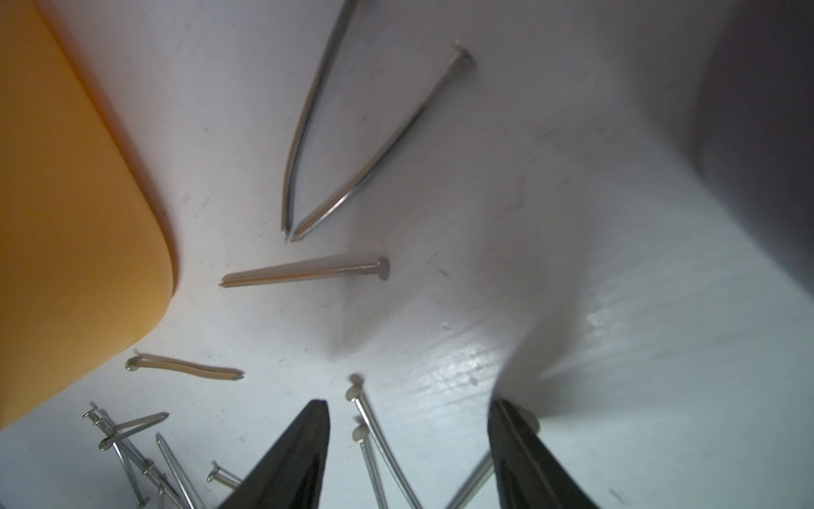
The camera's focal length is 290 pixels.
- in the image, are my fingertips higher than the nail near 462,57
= no
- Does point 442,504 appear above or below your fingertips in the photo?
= below
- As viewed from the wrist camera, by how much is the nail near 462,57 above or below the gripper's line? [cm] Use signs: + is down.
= -9.6
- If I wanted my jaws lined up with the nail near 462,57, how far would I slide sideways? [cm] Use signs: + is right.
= 1.3
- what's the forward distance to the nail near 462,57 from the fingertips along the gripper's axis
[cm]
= 2.0
